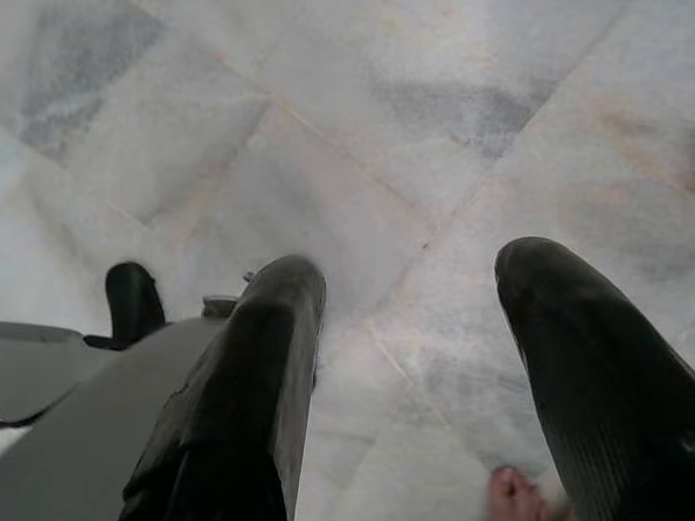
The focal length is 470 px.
**The point at (393, 351) vs the point at (522, 284): is the first one farther from the camera?
[A] Yes
[B] No**
[A]

**How far back from the lens is the point at (626, 60)?
[A] 55 centimetres
[B] 33 centimetres
[C] 92 centimetres**
[A]

**Depth to the point at (175, 50), please.
[A] 60 centimetres
[B] 558 centimetres
[C] 265 centimetres
[D] 126 centimetres**
[A]

